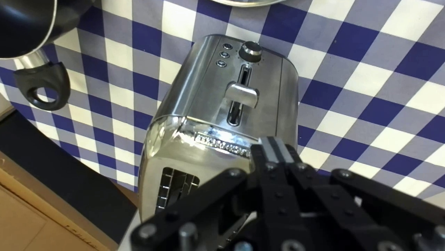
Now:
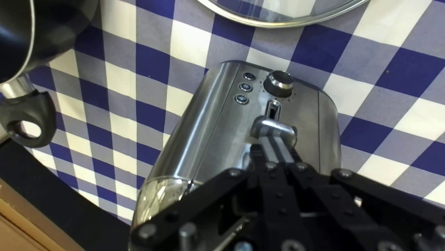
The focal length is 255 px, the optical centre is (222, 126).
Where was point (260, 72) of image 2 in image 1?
[236, 43]
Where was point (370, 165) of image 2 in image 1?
[327, 120]
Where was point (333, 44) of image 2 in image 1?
[293, 19]
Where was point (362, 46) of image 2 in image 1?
[315, 21]
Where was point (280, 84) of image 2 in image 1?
[251, 52]
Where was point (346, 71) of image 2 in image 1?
[304, 42]
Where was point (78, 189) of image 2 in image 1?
[79, 158]
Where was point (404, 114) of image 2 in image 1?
[350, 76]
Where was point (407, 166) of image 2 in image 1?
[355, 119]
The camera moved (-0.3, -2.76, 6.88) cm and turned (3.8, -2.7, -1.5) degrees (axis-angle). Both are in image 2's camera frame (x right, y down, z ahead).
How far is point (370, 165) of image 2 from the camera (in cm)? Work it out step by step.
Match in image 1: (327, 120)
Lens distortion: small
Without the rotation = (327, 120) rotated by (-3.8, 2.7, 1.5) degrees = (341, 140)
Parallax in x = 341 − 370 = -29 px
Pixels from centre = 341 − 222 = 119 px
Depth = (focal length × move right − pixels from centre × move ahead) / parallax = (255 × (-0.3) − 119 × 6.88) / (-29) = (-76.5 − 818.72) / (-29) = -895.22 / (-29) = 30.9 cm
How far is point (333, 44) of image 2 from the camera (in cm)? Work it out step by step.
Match in image 1: (293, 19)
Lens distortion: small
Without the rotation = (293, 19) rotated by (-3.8, 2.7, 1.5) degrees = (307, 39)
Parallax in x = 307 − 333 = -26 px
Pixels from centre = 307 − 222 = 85 px
Depth = (focal length × move right − pixels from centre × move ahead) / parallax = (255 × (-0.3) − 85 × 6.88) / (-26) = (-76.5 − 584.8) / (-26) = -661.3 / (-26) = 25.4 cm
